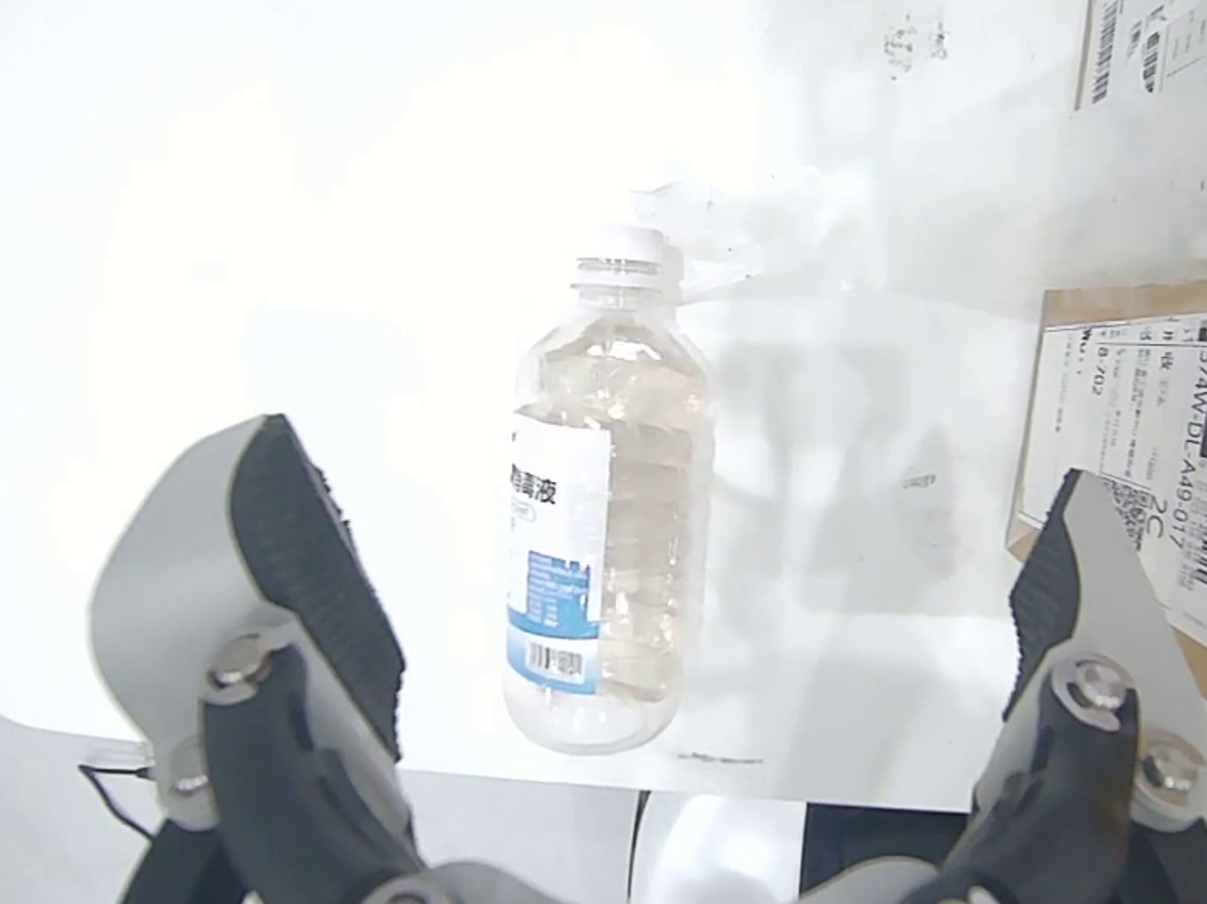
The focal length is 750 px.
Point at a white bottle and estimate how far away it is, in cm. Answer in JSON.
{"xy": [608, 442], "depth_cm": 23.4}
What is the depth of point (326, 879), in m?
0.063
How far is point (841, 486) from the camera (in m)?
0.303
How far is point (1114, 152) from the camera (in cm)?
26.1
